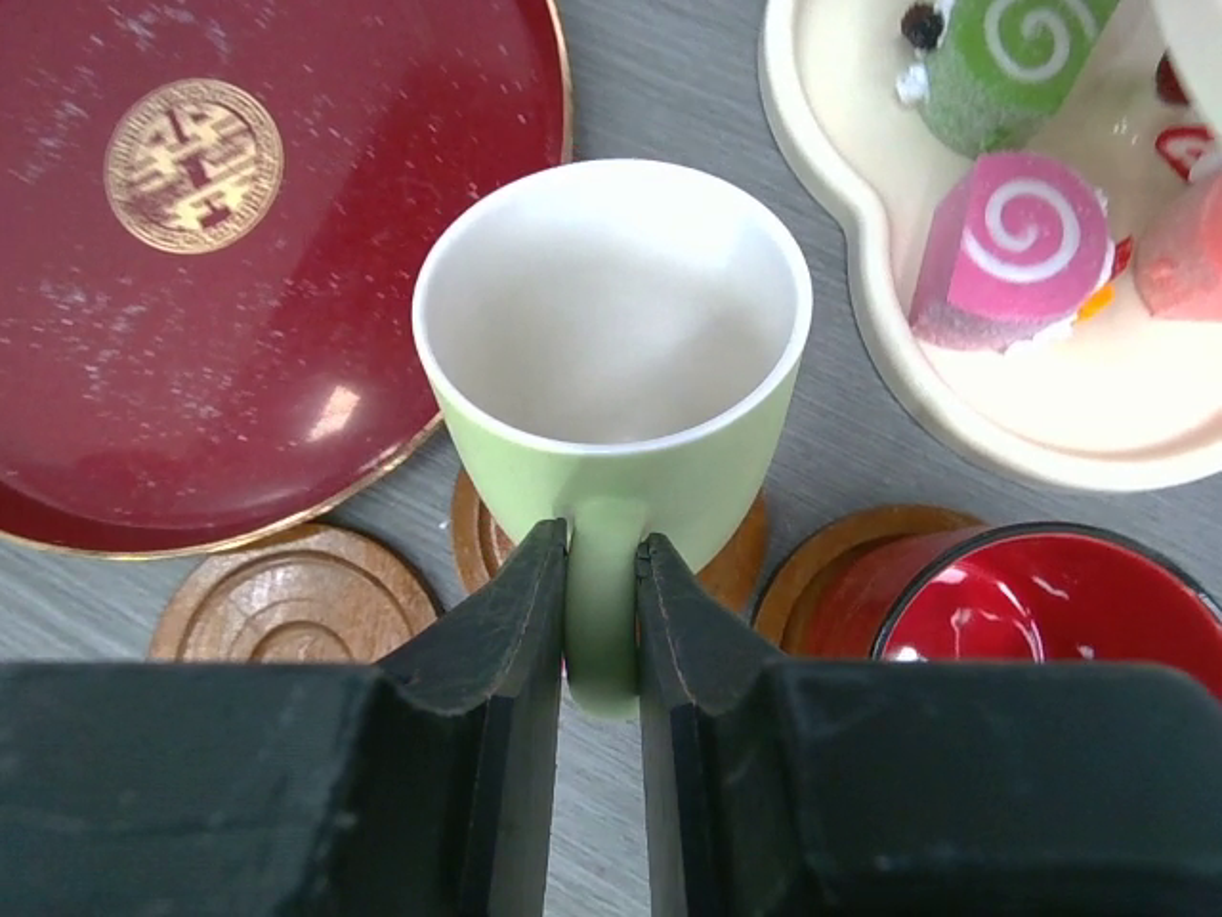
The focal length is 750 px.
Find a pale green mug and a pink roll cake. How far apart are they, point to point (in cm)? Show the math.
Pale green mug: pixel (613, 310), depth ≈ 19.5 cm
Pink roll cake: pixel (1020, 249), depth ≈ 23.1 cm
Offset across the image ≈ 13.0 cm
Depth offset = 23.1 − 19.5 = 3.6 cm
Distance = √(offset across the image² + depth offset²) = √(13.0² + 3.6²) = 13.5 cm
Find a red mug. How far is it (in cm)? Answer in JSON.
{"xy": [1033, 591], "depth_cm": 23.0}
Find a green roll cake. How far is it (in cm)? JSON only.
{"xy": [999, 65], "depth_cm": 23.8}
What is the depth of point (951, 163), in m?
0.27
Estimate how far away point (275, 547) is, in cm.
26.3
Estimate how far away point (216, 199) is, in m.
0.29
